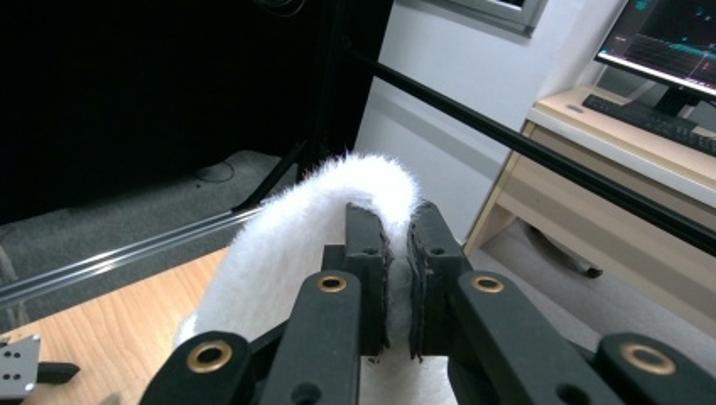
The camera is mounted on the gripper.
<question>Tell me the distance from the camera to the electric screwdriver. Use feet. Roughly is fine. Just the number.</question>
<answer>not in the image</answer>
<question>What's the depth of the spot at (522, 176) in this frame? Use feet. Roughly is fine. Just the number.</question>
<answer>4</answer>
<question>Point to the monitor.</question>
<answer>(667, 43)</answer>
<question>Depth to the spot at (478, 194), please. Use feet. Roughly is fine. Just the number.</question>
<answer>5</answer>
